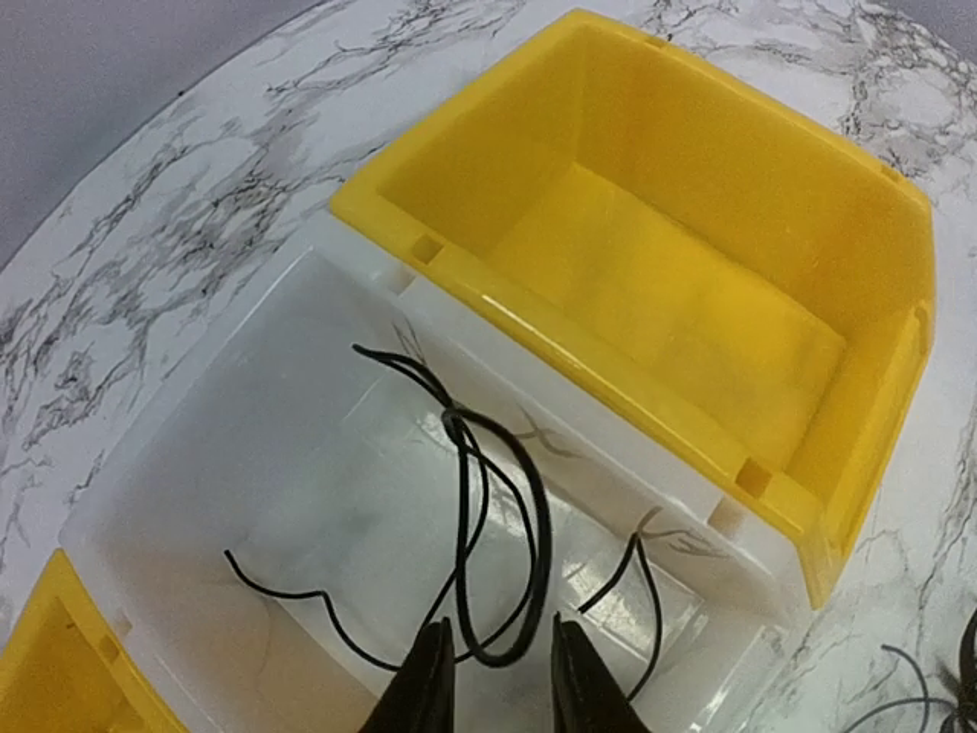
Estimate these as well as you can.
With the wrist camera held in place, toward which side should the yellow bin at (696, 251) be moved to centre it horizontally in the image?
=> left
Find the yellow bin at (696, 251) in the image. Is the translucent white bin at (286, 451) to the right or left of it?
=> left
down or up in the image to bring the gripper closer to the yellow bin at (696, 251)?
=> up
Determine whether the translucent white bin at (286, 451) is down or up from the yellow bin at (696, 251) in the image.
=> down
